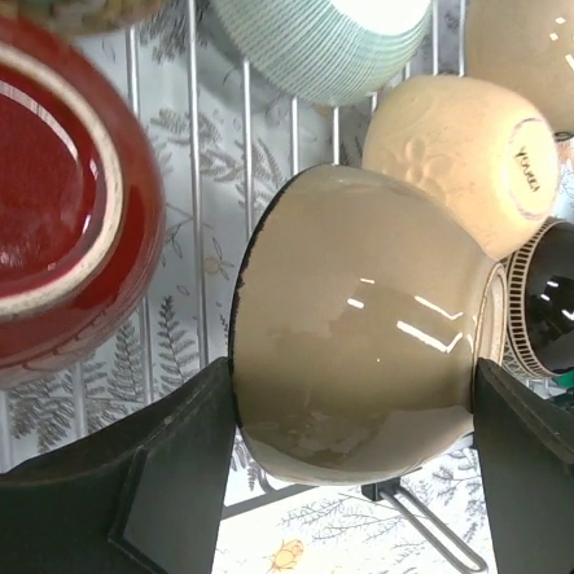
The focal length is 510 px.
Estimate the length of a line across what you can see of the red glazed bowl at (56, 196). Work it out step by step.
Real span ≈ 8.5 cm
Opposite edges: (56, 39), (56, 371)
Span in pixels = 371 − 39 = 332 px
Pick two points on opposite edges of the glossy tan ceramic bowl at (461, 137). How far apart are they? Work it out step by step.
Real span ≈ 10.0 cm
Opposite edges: (389, 93), (553, 209)
Span in pixels = √((553 − 389)² + (209 − 93)²) = 201 px
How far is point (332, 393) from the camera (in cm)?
13.1
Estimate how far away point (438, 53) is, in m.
0.35
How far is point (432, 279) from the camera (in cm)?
13.7
